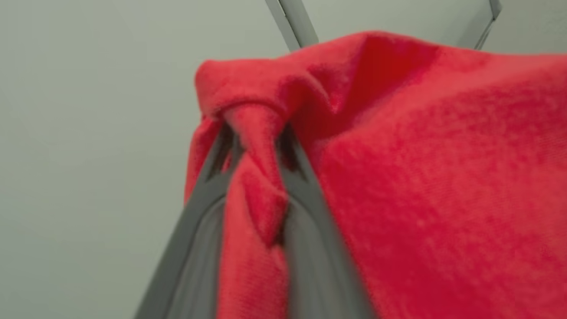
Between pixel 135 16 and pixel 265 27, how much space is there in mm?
242

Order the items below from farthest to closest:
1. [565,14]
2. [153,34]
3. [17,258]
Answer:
1. [565,14]
2. [153,34]
3. [17,258]

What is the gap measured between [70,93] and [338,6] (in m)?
0.559

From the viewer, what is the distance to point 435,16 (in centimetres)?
105.4

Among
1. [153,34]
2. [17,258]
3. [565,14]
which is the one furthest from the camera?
[565,14]

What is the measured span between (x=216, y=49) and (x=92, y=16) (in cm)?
19.3

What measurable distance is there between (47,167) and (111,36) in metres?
0.176

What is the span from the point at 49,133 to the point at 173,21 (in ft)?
0.727

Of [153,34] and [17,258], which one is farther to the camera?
[153,34]

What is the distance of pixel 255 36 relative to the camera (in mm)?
608

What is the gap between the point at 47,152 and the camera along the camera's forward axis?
1.326 ft

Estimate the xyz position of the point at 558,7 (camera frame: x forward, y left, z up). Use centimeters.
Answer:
(72.2, -53.5, 29.5)

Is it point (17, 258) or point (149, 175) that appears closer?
point (17, 258)

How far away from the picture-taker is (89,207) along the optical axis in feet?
1.477

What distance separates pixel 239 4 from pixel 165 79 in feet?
0.607

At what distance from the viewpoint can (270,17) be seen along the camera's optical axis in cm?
62.9

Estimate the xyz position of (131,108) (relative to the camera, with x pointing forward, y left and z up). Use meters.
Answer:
(0.470, 0.200, 0.066)

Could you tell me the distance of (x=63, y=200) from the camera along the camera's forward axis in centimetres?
42.6

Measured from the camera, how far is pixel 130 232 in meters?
0.496

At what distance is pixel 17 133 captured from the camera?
37.6 centimetres

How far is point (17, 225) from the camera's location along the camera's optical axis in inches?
15.53

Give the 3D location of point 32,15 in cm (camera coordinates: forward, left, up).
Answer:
(36.2, 27.5, 15.6)
